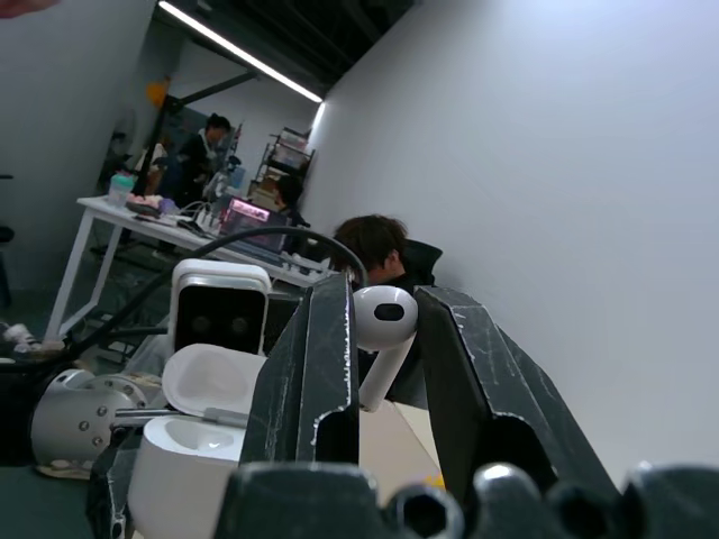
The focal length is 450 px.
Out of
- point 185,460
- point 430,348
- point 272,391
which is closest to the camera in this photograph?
point 272,391

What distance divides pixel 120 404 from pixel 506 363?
0.841 ft

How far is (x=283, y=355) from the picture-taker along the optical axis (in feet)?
0.23

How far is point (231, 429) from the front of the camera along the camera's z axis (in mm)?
155

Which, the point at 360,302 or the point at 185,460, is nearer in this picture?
the point at 360,302

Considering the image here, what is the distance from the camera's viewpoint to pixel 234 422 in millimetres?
158

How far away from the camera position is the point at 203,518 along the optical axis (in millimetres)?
120

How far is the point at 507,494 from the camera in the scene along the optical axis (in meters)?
0.05

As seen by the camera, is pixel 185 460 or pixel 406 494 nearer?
pixel 406 494

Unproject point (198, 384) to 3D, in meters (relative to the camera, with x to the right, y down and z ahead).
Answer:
(-0.061, 0.046, 0.173)

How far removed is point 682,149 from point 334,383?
106.3 cm

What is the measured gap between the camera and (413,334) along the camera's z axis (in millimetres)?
102

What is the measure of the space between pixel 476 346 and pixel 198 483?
3.71 inches

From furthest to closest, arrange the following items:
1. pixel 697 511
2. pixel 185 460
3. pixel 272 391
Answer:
pixel 185 460 → pixel 272 391 → pixel 697 511

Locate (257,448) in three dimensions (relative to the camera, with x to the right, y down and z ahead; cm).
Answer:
(-1.2, 2.4, 5.8)

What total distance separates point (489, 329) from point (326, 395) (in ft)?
0.10

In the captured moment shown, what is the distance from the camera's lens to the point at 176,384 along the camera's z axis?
17.0 centimetres

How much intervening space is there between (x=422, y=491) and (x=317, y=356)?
2.6 centimetres

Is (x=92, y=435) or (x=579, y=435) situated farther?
(x=92, y=435)

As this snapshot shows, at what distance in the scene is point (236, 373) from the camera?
0.18 m

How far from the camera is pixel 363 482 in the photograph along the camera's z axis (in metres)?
0.05

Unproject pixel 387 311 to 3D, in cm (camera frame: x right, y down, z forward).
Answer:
(0.8, 1.0, 9.8)
